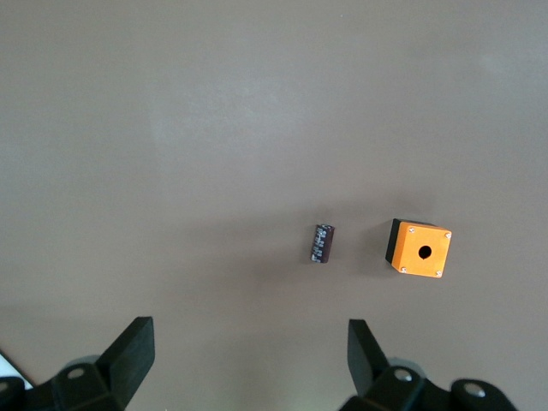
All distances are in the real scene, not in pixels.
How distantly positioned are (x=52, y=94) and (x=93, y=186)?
0.156 m

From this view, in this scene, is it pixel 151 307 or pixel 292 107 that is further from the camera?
pixel 151 307

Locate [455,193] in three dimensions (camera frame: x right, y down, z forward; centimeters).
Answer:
(30.9, -2.4, 57.0)

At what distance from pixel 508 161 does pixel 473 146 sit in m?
0.067

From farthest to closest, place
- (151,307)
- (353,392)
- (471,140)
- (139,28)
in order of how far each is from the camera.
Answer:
(353,392) → (151,307) → (471,140) → (139,28)

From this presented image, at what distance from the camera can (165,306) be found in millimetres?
593

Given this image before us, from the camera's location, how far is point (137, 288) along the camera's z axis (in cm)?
58.6

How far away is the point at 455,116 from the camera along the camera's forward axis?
547 millimetres

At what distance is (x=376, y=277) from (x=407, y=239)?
11.2 cm

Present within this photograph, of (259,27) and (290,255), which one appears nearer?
(259,27)

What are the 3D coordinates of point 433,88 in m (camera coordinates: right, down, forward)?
(0.258, -0.194, 0.538)

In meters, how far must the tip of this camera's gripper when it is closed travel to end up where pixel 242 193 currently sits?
0.408

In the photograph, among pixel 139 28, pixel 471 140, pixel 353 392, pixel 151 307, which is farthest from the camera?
pixel 353 392

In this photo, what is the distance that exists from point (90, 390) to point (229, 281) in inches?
19.47

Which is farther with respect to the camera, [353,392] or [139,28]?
[353,392]

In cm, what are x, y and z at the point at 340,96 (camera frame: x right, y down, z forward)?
(10.4, -17.9, 53.7)

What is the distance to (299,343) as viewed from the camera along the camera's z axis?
0.613m

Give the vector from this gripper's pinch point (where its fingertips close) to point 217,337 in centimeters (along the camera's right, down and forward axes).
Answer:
(-9.8, 18.1, 44.3)

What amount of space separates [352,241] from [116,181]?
413 mm

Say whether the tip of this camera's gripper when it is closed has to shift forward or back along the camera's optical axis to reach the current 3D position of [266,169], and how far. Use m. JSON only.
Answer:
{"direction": "forward", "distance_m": 0.391}

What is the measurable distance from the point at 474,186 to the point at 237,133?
416 mm

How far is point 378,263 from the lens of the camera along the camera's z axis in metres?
0.588

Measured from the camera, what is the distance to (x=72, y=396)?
0.316 feet

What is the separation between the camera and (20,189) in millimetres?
550

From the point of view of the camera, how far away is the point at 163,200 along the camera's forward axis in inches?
22.02

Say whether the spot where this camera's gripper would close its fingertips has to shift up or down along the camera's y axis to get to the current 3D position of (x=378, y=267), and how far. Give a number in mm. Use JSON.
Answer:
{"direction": "down", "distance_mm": 49}

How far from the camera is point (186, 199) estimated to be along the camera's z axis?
560 millimetres
